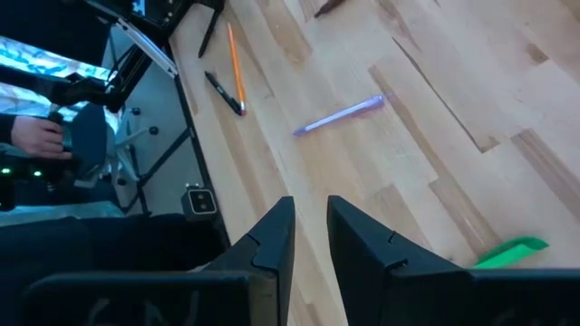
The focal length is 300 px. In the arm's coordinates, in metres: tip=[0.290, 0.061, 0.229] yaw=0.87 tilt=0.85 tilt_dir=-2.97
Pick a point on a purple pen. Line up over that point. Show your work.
Purple pen: pixel (373, 103)
Spot straight below the gripper: (458, 207)
Gap right in the picture ≈ -0.079 m
Gap up in the picture ≈ 0.120 m
Picture right, in the arm's axes = (cos(yaw), sin(yaw)) = (cos(0.87), sin(0.87)) = (0.645, 0.764)
Picture up, in the arm's axes = (-sin(yaw), cos(yaw)) = (-0.764, 0.645)
Move = gap right · picture right + gap up · picture up = -0.079 · (0.645, 0.764) + 0.120 · (-0.764, 0.645) = (-0.143, 0.017) m
New position = tip + move = (0.290, 0.061) + (-0.143, 0.017) = (0.147, 0.078) m
Distance to move = √((-0.143)² + 0.017²) = 0.144 m
Lined up already (within 0.02 m)? 0.144 ≥ 0.02, so no
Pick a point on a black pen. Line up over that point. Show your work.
Black pen: pixel (228, 99)
Spot straight below the gripper: (458, 207)
Gap right in the picture ≈ -0.334 m
Gap up in the picture ≈ 0.182 m
Picture right, in the arm's axes = (cos(yaw), sin(yaw)) = (cos(0.87), sin(0.87)) = (0.645, 0.764)
Picture up, in the arm's axes = (-sin(yaw), cos(yaw)) = (-0.764, 0.645)
Move = gap right · picture right + gap up · picture up = -0.334 · (0.645, 0.764) + 0.182 · (-0.764, 0.645) = (-0.354, -0.138) m
New position = tip + move = (0.290, 0.061) + (-0.354, -0.138) = (-0.064, -0.077) m
Distance to move = √((-0.354)² + (-0.138)²) = 0.380 m
Lined up already (within 0.02 m)? 0.380 ≥ 0.02, so no
